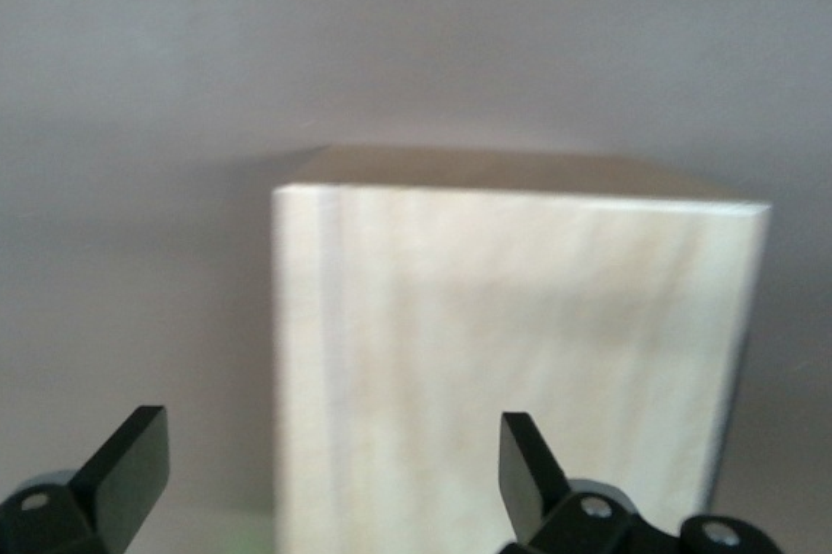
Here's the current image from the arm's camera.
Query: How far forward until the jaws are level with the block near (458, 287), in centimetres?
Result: 15.7 centimetres
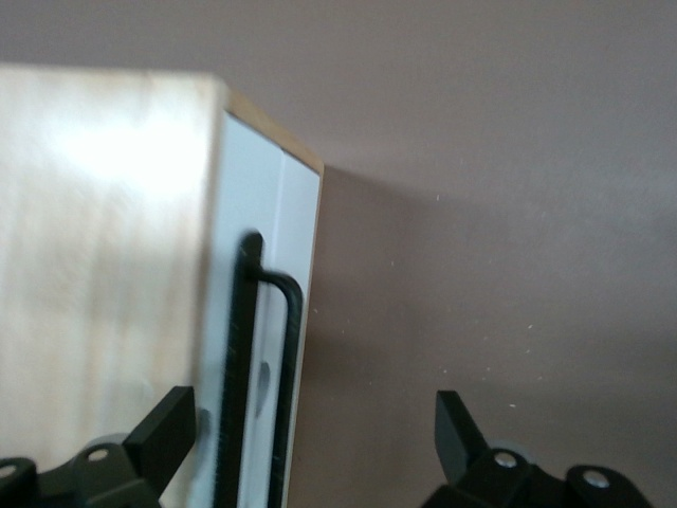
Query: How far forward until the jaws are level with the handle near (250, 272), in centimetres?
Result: 5.4 centimetres
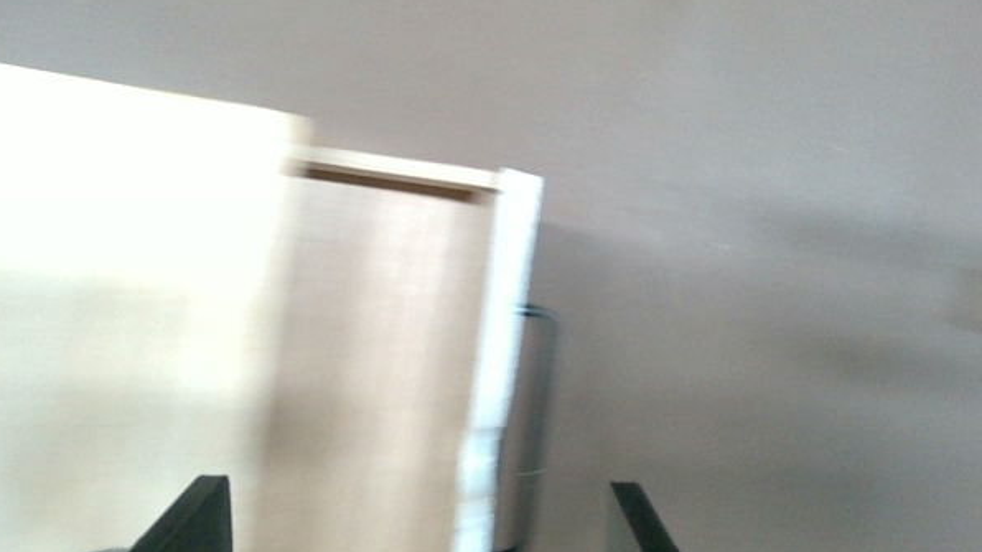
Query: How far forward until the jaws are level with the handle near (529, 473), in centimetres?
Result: 37.5 centimetres
